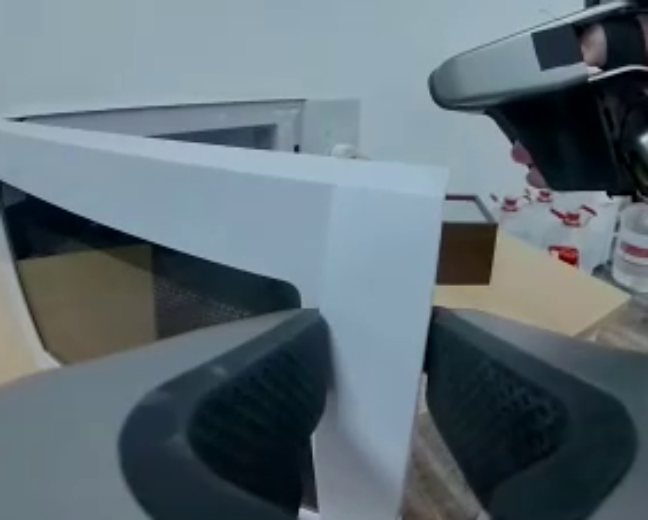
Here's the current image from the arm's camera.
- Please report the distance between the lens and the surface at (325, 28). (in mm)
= 1121
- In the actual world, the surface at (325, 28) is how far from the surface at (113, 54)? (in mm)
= 786
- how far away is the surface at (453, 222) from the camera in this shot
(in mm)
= 481
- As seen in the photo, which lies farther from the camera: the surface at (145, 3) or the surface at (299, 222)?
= surface at (145, 3)
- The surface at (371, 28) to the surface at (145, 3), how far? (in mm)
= 865
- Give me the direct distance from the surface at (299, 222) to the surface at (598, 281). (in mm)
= 592
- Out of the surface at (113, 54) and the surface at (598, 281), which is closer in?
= surface at (598, 281)
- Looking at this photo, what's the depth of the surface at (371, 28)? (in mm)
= 1161
